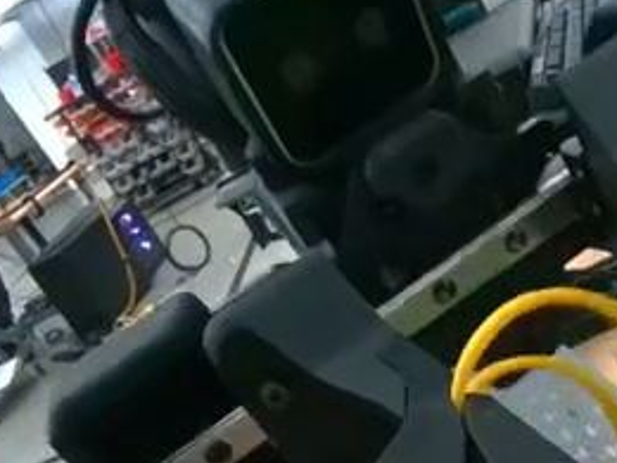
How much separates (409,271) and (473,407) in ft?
0.260

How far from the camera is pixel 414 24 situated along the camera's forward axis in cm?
17.4

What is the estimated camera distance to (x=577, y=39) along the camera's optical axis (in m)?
0.981

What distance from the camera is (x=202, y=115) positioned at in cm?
21.7

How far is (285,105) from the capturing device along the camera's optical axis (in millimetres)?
172

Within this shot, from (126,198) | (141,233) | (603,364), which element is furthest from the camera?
(126,198)

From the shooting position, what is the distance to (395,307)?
0.170 m

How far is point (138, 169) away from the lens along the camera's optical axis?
5.946 m

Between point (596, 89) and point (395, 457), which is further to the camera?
point (596, 89)

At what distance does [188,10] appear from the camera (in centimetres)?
17.1

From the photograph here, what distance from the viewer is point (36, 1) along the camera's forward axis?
5.864 metres

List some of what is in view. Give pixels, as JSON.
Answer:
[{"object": "thin yellow rubber band", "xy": [558, 321]}]

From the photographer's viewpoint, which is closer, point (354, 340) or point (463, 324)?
point (354, 340)

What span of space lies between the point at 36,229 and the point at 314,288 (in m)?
5.386

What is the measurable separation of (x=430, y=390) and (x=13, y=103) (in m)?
6.127

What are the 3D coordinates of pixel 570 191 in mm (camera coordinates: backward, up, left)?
(-172, 9, -60)

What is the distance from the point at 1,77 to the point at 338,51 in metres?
6.122

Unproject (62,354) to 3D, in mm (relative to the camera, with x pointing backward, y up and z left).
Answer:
(-4710, -745, 1446)
